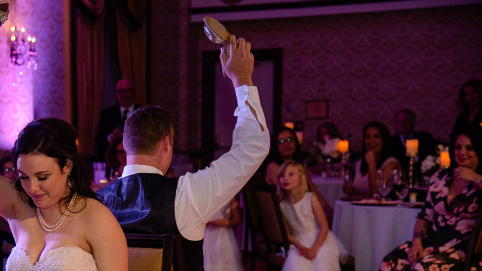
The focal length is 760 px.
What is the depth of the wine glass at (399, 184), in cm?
569.1
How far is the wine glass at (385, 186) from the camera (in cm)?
567.6
